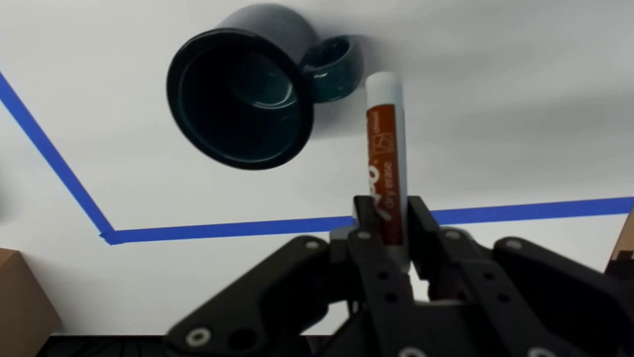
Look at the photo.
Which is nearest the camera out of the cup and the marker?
The marker is closer.
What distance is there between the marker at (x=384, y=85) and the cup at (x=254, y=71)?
Around 18.4 centimeters, point to point.
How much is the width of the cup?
Roughly 8.9 centimeters.
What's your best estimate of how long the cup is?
Approximately 13.2 centimeters.
